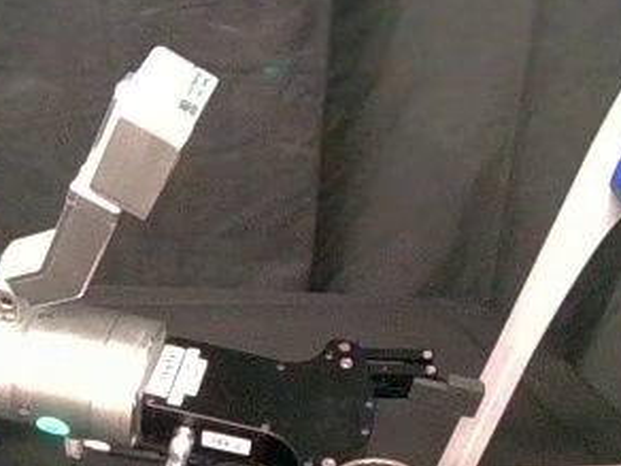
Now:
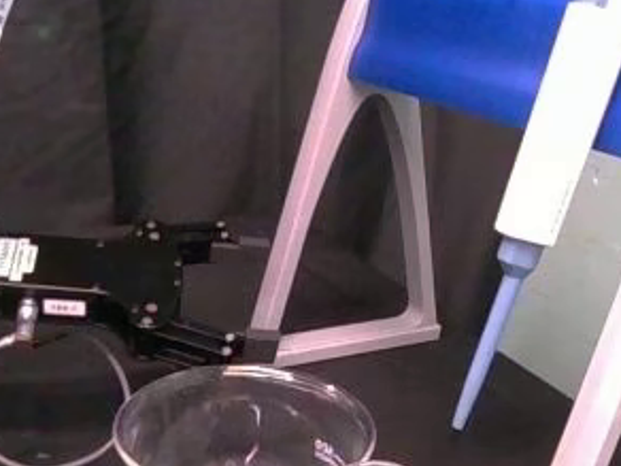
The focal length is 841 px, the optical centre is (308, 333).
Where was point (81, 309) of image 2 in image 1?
[246, 448]
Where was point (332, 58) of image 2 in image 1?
[595, 158]
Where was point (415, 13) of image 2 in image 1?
out of view
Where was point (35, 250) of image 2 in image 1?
[204, 364]
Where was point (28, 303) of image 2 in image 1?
[185, 433]
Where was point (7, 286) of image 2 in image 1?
[164, 409]
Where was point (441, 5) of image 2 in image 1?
out of view
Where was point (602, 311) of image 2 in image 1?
out of view
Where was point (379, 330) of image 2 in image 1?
out of view
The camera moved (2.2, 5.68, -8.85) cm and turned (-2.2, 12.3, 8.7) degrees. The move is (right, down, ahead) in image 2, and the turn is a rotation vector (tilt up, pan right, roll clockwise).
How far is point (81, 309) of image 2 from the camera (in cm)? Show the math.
Same point in image 1: (246, 448)
Lens distortion: small
Corrected for the turn = (246, 448) rotated by (2.2, -12.3, -8.7) degrees = (77, 441)
Parallax in y = 441 - 309 = 132 px
Pixels from centre = 441 - 333 = 108 px
Depth = (focal length · move down - pixels from centre · move ahead) / parallax = (841 · 5.68 - 108 · (-8.85)) / 132 = (4776.88 - (-955.8)) / 132 = 5732.68 / 132 = 43.4 cm
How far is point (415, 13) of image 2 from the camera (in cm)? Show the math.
Same point in image 1: out of view, so can't triangulate
Depth ≈ 49.8 cm
